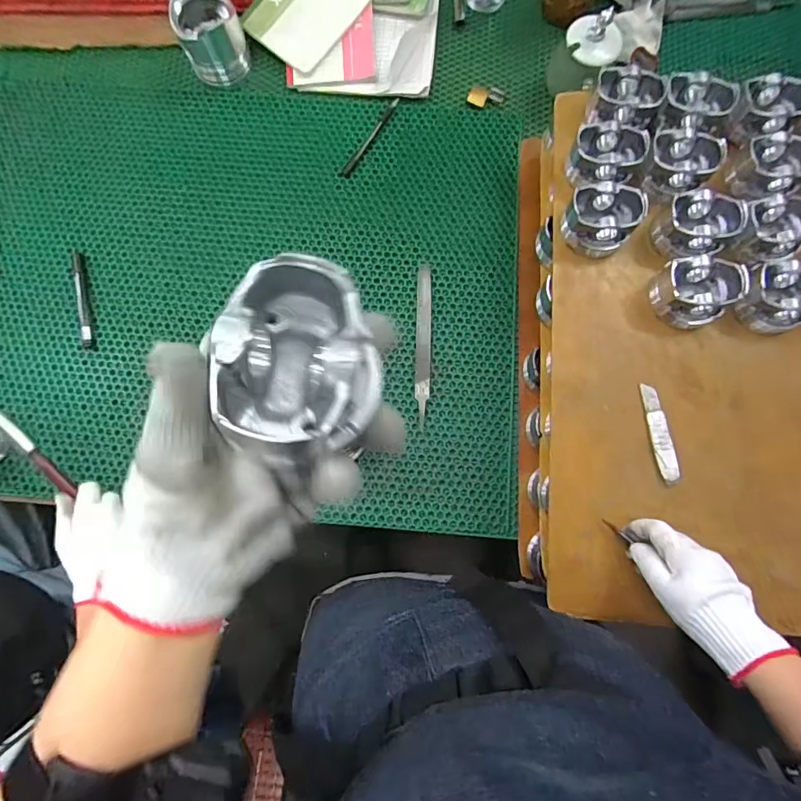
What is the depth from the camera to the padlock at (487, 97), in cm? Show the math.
Opposite edges: (466, 96), (504, 100)
True span across the line of sight ≈ 6.0 cm
Apparent span = √((504 − 466)² + (100 − 96)²) = 38 px
Focal length ≈ 460 px
Depth = focal length × true span ÷ apparent span = 460 × 6.0 ÷ 38 = 72.6 cm
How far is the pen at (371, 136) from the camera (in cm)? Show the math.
Opposite edges: (399, 98), (343, 177)
True span across the line of sight ≈ 15.0 cm
Apparent span = √((399 − 343)² + (177 − 98)²) = 97 px
Depth = focal length × true span ÷ apparent span = 460 × 15.0 ÷ 97 = 71.1 cm
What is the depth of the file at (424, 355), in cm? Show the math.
Opposite edges: (425, 265), (421, 426)
True span across the line of sight ≈ 22.6 cm
Apparent span = √((425 − 421)² + (426 − 265)²) = 161 px
Depth = focal length × true span ÷ apparent span = 460 × 22.6 ÷ 161 = 64.6 cm
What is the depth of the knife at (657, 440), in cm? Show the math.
Opposite edges: (643, 383), (673, 484)
True span across the line of sight ≈ 11.7 cm
Apparent span = √((673 − 643)² + (484 − 383)²) = 105 px
Depth = focal length × true span ÷ apparent span = 460 × 11.7 ÷ 105 = 51.3 cm
